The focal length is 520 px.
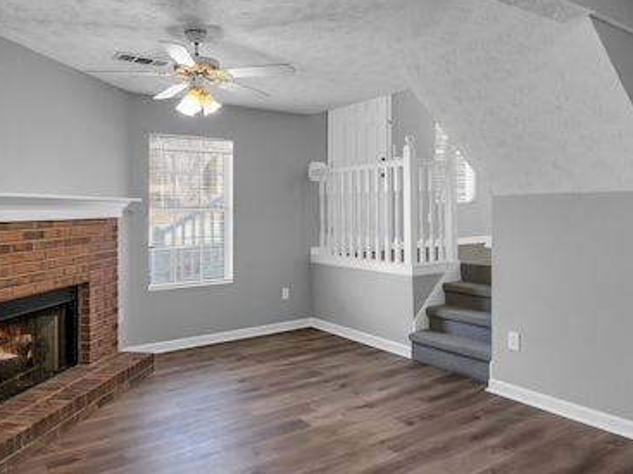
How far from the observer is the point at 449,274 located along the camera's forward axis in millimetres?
4843

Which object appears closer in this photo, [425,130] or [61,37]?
[61,37]

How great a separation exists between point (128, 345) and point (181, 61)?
283 centimetres

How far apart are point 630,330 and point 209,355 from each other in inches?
128

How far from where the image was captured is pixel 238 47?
11.1ft

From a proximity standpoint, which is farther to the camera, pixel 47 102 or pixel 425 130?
pixel 425 130

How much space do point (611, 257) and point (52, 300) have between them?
364 cm

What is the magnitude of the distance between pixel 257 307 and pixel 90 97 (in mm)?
2629

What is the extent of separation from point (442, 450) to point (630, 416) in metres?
1.17

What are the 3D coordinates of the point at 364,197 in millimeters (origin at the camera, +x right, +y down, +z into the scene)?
(462, -398, 5076)

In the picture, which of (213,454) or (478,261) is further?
(478,261)

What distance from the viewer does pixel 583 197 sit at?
331 centimetres

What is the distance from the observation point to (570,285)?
340 cm

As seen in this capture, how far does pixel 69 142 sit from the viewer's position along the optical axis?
3.76 meters

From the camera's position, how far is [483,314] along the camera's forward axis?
4.35 metres

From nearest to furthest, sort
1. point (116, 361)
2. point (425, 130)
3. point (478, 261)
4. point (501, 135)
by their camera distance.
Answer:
point (501, 135) → point (116, 361) → point (478, 261) → point (425, 130)

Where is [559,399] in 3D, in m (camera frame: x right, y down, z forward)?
(1.57, 1.04, 3.49)

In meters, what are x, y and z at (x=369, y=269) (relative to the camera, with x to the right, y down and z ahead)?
(0.50, 0.31, 5.04)

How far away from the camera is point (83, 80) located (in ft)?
12.8

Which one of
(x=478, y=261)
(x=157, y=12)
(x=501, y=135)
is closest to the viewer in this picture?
(x=157, y=12)

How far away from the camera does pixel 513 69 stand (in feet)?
9.33

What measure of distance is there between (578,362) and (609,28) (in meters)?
2.01

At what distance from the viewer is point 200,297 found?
5.03 metres
